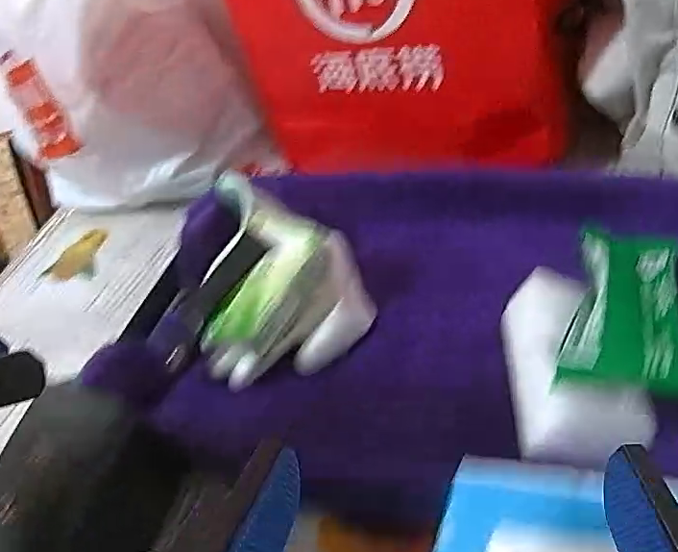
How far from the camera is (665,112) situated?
0.304 metres

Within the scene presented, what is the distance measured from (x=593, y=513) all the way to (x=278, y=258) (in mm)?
205

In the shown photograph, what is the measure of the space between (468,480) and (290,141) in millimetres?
344

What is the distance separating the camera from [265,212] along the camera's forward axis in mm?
337

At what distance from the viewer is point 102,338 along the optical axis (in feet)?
1.325

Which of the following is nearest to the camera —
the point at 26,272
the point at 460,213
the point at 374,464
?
the point at 374,464

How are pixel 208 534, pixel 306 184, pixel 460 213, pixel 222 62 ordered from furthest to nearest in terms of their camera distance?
pixel 222 62
pixel 306 184
pixel 460 213
pixel 208 534

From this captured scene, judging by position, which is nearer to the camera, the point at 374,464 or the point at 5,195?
the point at 374,464

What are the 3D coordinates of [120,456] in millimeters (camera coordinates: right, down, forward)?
(-103, 80, 250)

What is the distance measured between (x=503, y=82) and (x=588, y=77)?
58 millimetres

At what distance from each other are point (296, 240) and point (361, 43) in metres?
0.150

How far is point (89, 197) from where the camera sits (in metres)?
0.515

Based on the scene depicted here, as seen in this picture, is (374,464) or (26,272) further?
(26,272)

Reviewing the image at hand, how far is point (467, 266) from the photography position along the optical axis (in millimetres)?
344

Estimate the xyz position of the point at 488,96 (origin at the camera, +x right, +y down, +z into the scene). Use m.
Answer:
(0.092, -0.115, 0.356)

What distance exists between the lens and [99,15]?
378mm

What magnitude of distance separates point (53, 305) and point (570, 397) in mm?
414

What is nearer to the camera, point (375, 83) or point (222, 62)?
point (375, 83)

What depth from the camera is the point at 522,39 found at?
12.63 inches

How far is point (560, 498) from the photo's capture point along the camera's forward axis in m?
0.171

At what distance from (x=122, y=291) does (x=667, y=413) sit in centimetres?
38.1

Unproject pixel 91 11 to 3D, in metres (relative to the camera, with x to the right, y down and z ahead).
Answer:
(-0.186, -0.188, 0.371)

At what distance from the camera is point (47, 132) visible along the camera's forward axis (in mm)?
448
